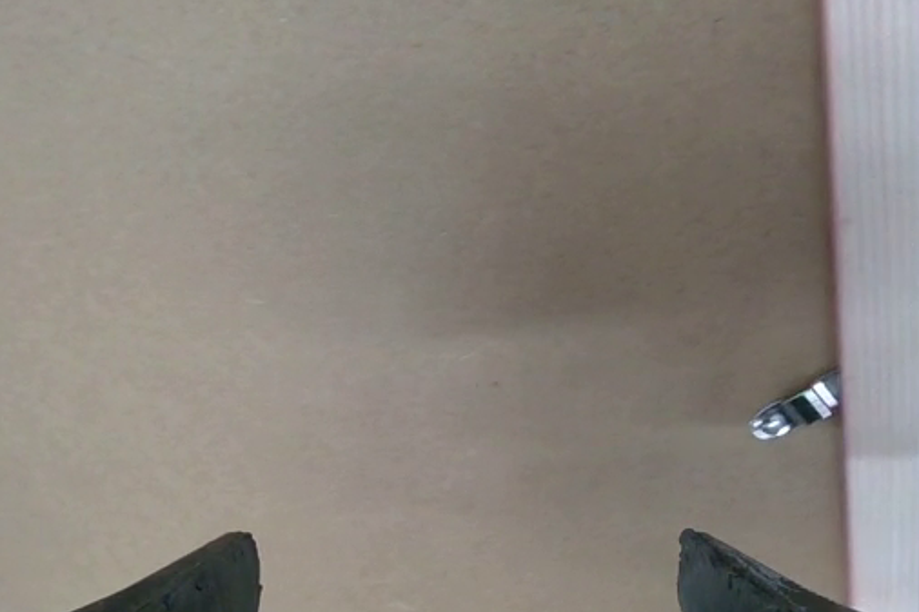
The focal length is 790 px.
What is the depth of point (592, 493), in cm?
20.3
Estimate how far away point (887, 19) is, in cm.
13.6
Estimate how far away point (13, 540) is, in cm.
28.0
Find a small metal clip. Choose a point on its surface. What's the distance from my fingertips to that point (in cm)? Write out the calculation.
Where the fingertips would meet: at (465, 554), depth ≈ 14.8 cm
Small metal clip: at (810, 404), depth ≈ 17.5 cm
Ahead = object depth − fingertip depth = 17.5 − 14.8 = 2.7 cm
Right of the fingertips ≈ 7.7 cm
Down from the fingertips ≈ -2.8 cm
Distance = √(ahead² + right² + down²) = √(2.7² + 7.7² + (-2.8)²) = 8.6 cm
